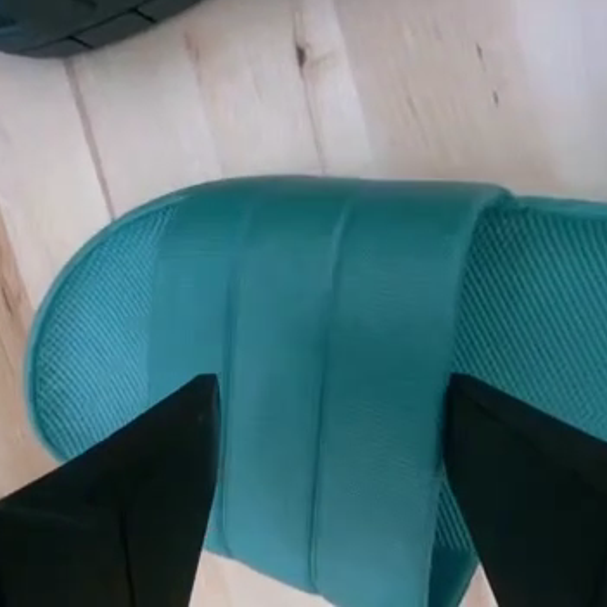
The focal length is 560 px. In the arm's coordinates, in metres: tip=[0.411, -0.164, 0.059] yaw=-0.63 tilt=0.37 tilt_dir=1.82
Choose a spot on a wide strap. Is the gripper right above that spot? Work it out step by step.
Wide strap: pixel (327, 331)
Going straight down, the gripper lands at: (335, 395)
Offset right in the picture ≈ -0.002 m
Offset up in the picture ≈ 0.013 m
Picture right, in the arm's axes = (cos(yaw), sin(yaw)) = (cos(-0.63), sin(-0.63)) = (0.808, -0.589)
Picture up, in the arm's axes = (-sin(yaw), cos(yaw)) = (0.589, 0.808)
Move = offset right × picture right + offset up × picture up = -0.002 × (0.808, -0.589) + 0.013 × (0.589, 0.808) = (0.006, 0.012) m
Goal = tip + move = (0.411, -0.164) + (0.006, 0.012) = (0.417, -0.152) m
Length of the move = √(0.006² + 0.012²) = 0.013 m
Lined up (within 0.02 m)? 0.013 < 0.02, so yes
